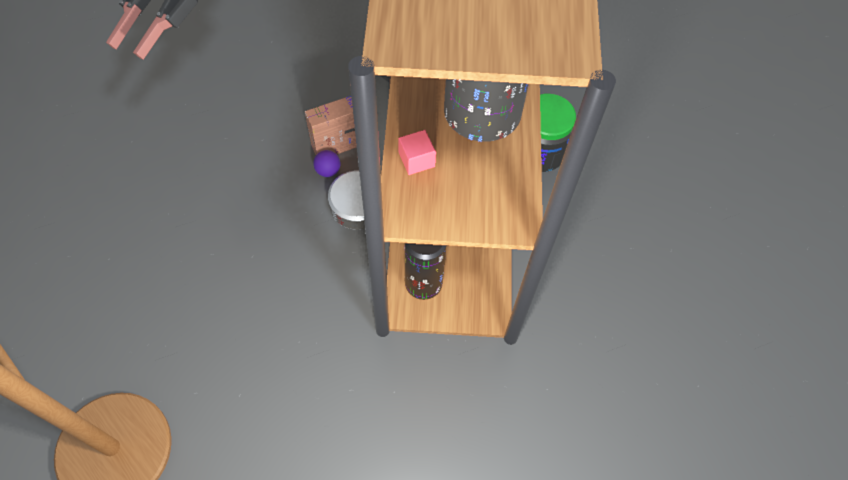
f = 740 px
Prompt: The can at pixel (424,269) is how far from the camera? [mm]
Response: approximately 934 millimetres

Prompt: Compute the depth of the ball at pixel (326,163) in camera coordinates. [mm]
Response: approximately 1092 millimetres

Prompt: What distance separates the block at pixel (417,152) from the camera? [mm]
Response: approximately 783 millimetres

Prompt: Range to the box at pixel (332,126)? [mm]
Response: approximately 1080 millimetres

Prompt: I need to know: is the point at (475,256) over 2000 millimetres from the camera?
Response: nope

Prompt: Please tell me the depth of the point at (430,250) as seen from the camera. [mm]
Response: approximately 910 millimetres

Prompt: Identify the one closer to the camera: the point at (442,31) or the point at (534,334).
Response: the point at (442,31)

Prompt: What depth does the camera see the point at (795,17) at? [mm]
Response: approximately 1298 millimetres

